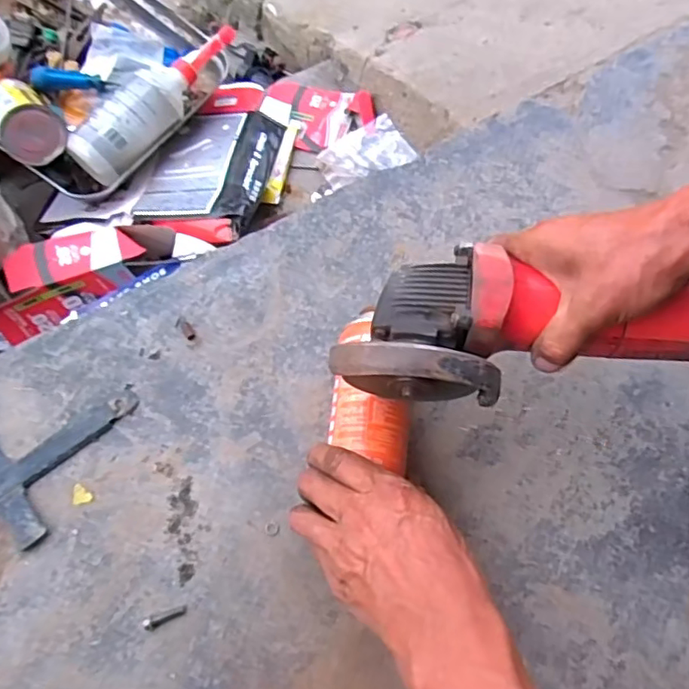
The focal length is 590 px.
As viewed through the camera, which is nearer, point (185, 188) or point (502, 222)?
point (502, 222)

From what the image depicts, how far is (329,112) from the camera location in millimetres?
803

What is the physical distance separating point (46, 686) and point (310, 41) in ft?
2.81

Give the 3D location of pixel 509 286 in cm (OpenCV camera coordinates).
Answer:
(10.5, -3.7, 37.8)

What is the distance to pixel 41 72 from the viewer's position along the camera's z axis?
0.69 m

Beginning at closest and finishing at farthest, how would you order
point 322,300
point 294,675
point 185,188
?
1. point 294,675
2. point 322,300
3. point 185,188

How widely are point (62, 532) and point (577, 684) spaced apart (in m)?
0.39

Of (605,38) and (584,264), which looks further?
(605,38)

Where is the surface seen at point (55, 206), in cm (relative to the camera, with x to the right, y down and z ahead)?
(-33.4, -15.9, 68.3)

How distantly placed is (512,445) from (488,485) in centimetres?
3.9

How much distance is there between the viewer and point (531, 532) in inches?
17.64

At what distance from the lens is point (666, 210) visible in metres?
0.34

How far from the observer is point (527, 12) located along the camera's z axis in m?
0.77

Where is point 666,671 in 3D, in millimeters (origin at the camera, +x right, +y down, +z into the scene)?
(221, 224, 406)

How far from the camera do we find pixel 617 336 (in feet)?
1.24

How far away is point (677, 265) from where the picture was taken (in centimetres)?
33.5

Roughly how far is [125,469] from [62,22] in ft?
1.99

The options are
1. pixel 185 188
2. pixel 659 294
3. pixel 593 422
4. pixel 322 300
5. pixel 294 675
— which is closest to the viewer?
pixel 659 294

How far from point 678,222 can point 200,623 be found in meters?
0.41

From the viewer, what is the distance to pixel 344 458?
0.40 m

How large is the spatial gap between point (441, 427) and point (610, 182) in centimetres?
31.9

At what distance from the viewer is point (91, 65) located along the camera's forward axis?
732mm

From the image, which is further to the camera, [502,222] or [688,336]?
[502,222]
